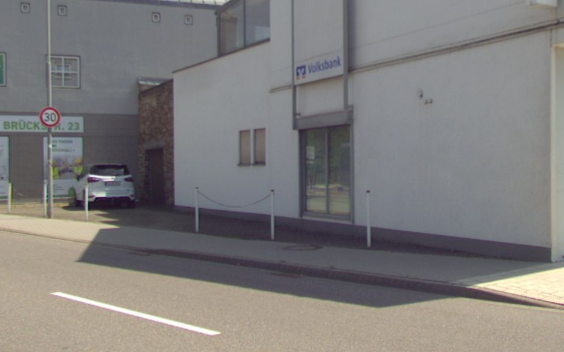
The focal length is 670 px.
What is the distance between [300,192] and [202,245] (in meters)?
2.91

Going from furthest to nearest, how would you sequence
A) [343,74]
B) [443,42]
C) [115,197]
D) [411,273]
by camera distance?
1. [115,197]
2. [343,74]
3. [443,42]
4. [411,273]

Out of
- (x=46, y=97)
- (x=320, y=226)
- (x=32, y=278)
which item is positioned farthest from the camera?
(x=46, y=97)

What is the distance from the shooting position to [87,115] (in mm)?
28086

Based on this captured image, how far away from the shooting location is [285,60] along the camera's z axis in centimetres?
1617

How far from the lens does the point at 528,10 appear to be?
965 cm

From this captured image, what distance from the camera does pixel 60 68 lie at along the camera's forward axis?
91.8 ft

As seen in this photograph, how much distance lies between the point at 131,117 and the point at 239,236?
14.9 metres

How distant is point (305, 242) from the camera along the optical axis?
1360cm

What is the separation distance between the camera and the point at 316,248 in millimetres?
12410

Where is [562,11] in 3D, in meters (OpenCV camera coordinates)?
(3.93, -2.25, 9.13)

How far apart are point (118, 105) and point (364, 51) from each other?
56.9 feet

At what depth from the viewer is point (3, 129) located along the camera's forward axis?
27136mm

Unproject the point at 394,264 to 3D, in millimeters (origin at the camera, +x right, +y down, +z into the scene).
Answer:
(1687, 1287, 9982)

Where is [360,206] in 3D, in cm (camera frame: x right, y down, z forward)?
(159, 60, 1334)

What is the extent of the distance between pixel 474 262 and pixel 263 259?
10.9 feet

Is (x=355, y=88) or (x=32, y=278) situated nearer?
(x=32, y=278)

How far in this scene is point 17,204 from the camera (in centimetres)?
2730

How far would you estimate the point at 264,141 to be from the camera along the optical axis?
56.8ft

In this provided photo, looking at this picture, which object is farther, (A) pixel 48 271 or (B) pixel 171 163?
(B) pixel 171 163

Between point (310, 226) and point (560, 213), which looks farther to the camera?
point (310, 226)

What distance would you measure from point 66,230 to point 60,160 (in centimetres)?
1141

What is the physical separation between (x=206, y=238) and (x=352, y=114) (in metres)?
4.17
